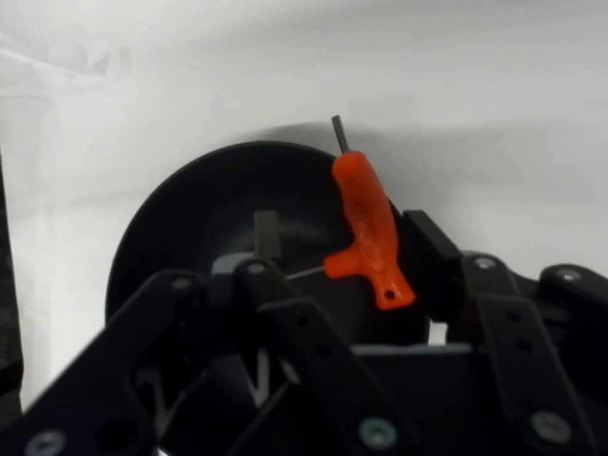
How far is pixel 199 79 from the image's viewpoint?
375 millimetres

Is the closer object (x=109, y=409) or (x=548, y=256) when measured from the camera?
(x=109, y=409)

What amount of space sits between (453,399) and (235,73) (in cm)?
32.8

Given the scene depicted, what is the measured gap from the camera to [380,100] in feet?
1.06

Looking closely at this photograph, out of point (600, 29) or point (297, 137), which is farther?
point (297, 137)

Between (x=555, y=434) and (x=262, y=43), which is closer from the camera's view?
(x=555, y=434)

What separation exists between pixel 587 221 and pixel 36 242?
0.43m

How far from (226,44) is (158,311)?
31.5 centimetres

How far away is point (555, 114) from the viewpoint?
0.937 ft

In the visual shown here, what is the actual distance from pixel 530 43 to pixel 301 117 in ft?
0.49

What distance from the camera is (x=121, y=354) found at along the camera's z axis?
3.50 inches

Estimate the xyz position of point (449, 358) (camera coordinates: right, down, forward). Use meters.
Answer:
(0.029, 0.026, 0.094)

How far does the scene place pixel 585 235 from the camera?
277mm

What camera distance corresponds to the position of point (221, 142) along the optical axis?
365 millimetres

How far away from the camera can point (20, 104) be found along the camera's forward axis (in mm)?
411

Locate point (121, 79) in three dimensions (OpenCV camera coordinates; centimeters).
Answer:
(-15.9, -12.9, 39.5)

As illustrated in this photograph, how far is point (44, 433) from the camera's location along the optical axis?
2.81 inches
